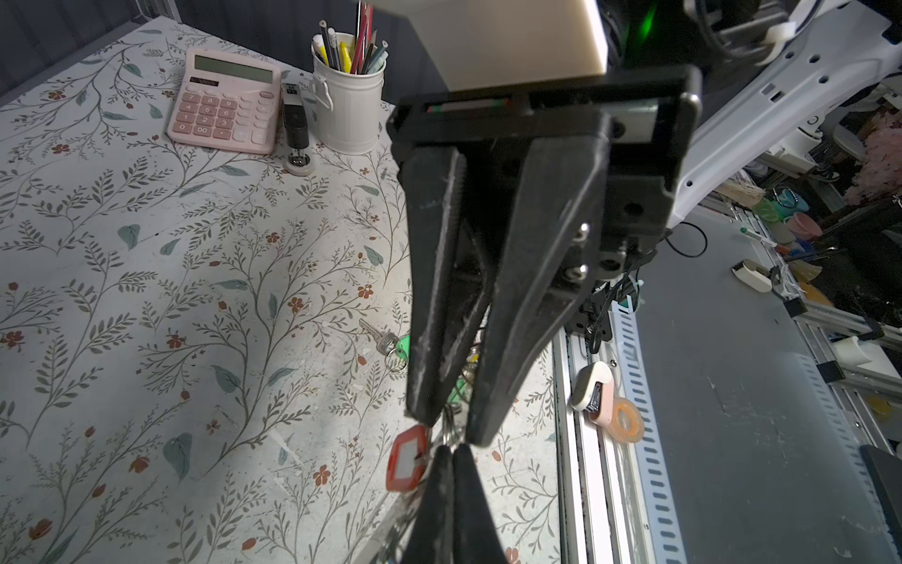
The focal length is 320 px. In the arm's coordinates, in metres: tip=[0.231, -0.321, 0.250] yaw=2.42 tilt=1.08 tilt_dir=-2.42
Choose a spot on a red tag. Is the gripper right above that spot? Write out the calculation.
Red tag: at (399, 482)
Spot straight below the gripper: (386, 499)
Offset right in the picture: about -0.011 m (measured parallel to the ground, though from here the point appears right of the landing spot)
Offset up in the picture: about -0.002 m
Picture right, in the arm's axes = (cos(yaw), sin(yaw)) = (cos(2.42), sin(2.42)) = (-0.751, 0.661)
Picture up, in the arm's axes = (-sin(yaw), cos(yaw)) = (-0.661, -0.751)
Move = offset right * picture right + offset up * picture up = -0.011 * (-0.751, 0.661) + (-0.002) * (-0.661, -0.751) = (0.010, -0.006) m
New position = tip + move = (0.231, -0.321) + (0.010, -0.006) = (0.241, -0.327) m
Length of the move = sqrt(0.010^2 + (-0.006)^2) = 0.012 m
Lined up (within 0.02 m)? 0.012 < 0.02, so yes
